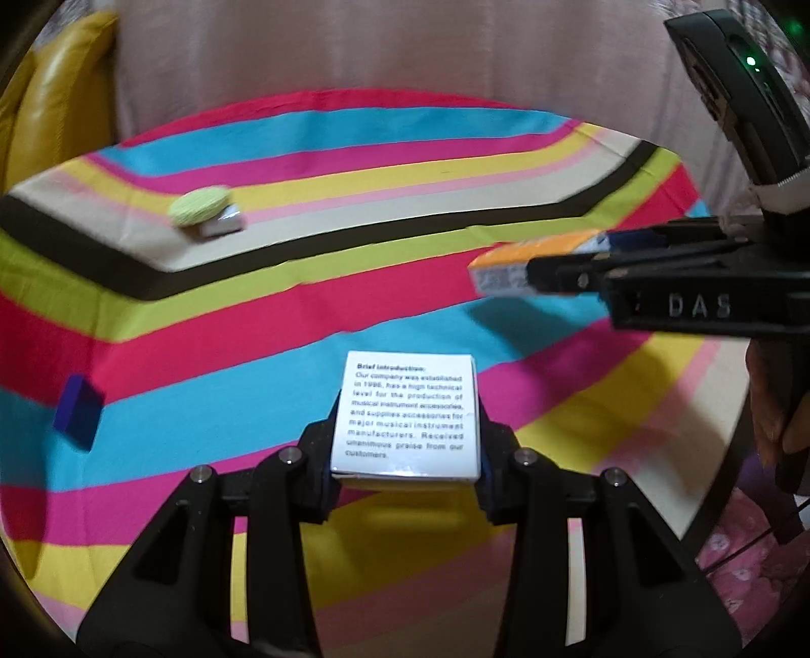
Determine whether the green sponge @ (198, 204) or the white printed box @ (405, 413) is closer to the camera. the white printed box
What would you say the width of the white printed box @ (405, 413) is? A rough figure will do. about 4cm
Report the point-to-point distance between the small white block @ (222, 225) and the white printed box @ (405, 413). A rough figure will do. about 33cm
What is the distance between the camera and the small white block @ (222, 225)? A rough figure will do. about 30cm
